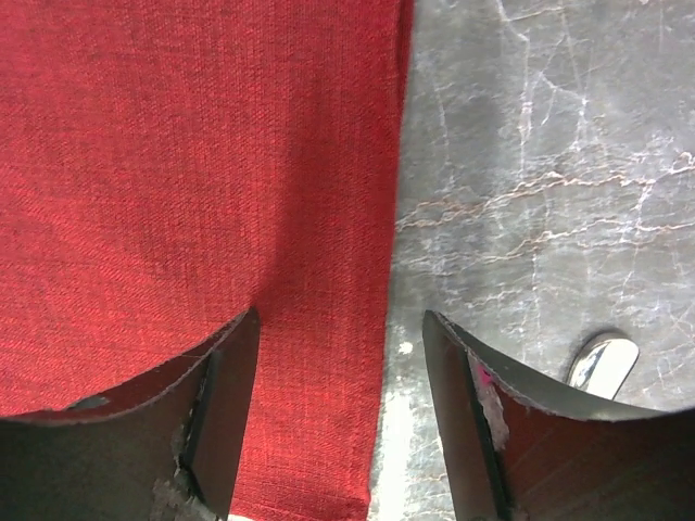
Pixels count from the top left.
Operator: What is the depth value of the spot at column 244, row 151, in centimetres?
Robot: 13.1 cm
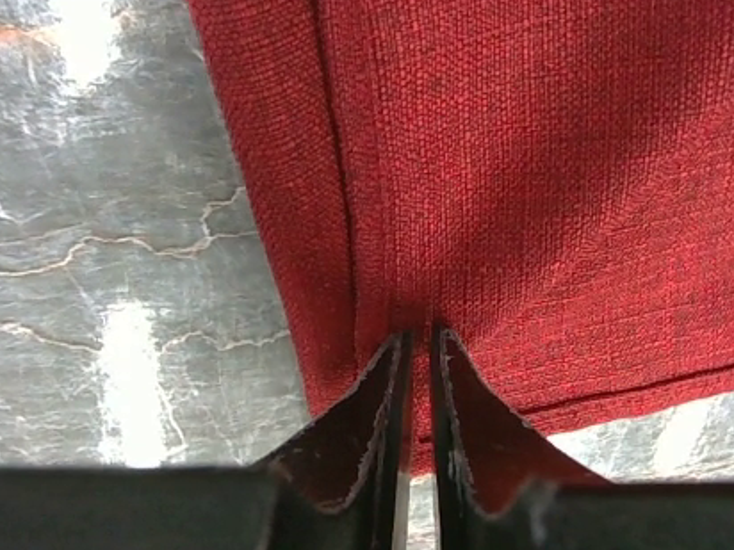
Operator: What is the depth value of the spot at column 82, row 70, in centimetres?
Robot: 11.0 cm
